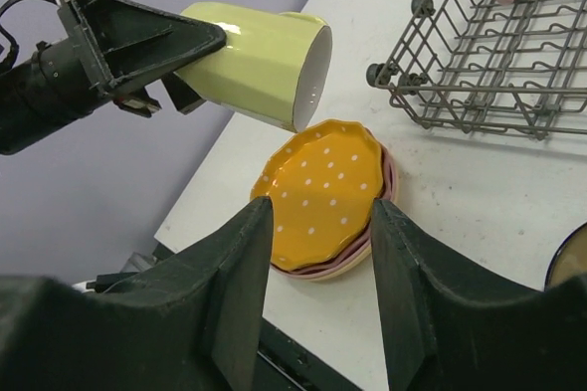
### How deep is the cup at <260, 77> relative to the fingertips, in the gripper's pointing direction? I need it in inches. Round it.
about 6 inches

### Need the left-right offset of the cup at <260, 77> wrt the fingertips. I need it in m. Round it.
left: 0.04 metres

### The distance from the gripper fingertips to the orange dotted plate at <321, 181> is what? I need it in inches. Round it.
about 15 inches

